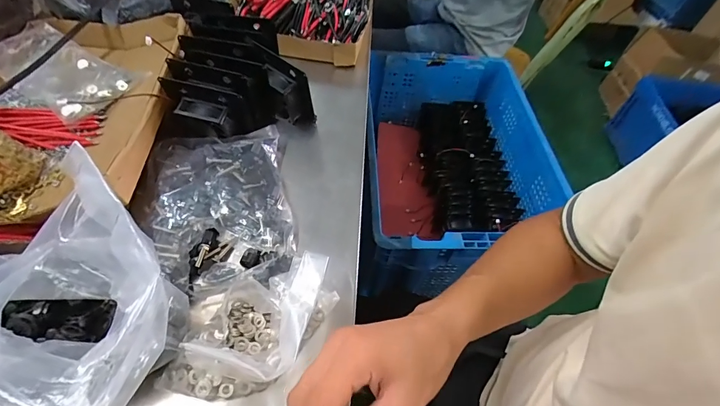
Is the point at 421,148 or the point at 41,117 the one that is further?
the point at 421,148

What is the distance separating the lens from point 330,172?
46.6 centimetres

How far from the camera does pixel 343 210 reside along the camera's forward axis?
432mm

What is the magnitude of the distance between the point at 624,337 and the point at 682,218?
9.5 cm

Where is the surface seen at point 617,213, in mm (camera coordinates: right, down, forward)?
(220, 9, 318)

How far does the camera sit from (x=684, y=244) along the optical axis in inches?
10.16

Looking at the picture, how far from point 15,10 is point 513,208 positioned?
93.7 centimetres

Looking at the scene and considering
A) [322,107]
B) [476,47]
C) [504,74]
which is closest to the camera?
[322,107]

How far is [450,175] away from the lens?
898 mm

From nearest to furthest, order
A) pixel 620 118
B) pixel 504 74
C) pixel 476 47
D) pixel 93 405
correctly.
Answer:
pixel 93 405, pixel 504 74, pixel 476 47, pixel 620 118

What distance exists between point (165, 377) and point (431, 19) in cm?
140.2

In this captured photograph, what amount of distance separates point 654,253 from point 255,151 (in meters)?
0.392

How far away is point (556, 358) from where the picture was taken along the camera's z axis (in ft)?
1.229

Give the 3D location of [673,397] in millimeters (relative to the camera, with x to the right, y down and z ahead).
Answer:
(197, 122, 234)

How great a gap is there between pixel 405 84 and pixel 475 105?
0.666ft

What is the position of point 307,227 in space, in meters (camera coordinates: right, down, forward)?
(-0.059, 0.027, 0.418)

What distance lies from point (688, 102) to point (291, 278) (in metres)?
1.749

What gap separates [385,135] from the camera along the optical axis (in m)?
1.061

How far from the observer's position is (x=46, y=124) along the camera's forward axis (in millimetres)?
439

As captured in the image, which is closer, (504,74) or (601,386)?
(601,386)

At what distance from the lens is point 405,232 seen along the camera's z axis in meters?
0.889

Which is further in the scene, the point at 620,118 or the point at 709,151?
the point at 620,118

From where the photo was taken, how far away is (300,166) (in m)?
0.470
